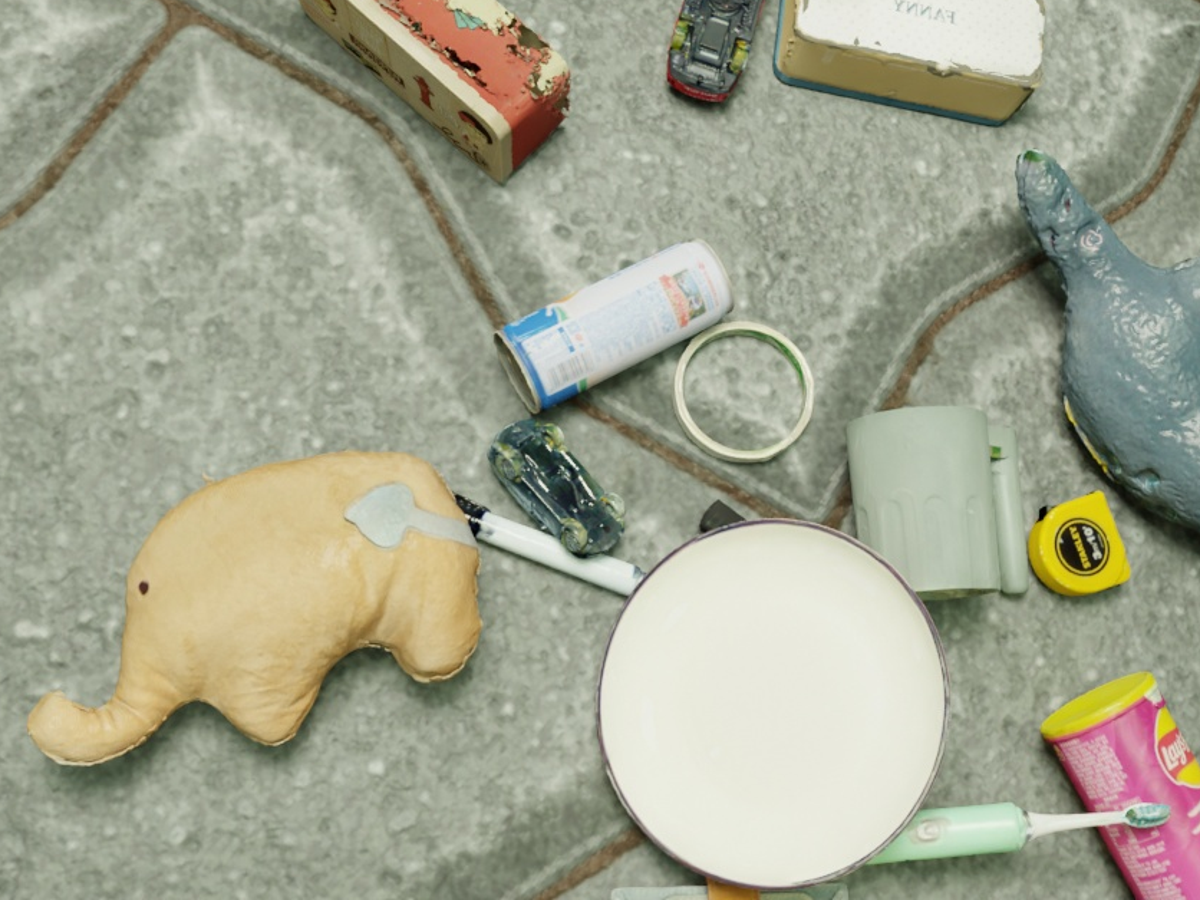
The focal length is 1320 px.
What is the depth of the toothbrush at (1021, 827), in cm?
71.0
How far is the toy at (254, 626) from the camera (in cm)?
67.6
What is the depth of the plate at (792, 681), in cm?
71.2
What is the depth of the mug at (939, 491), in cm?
77.1
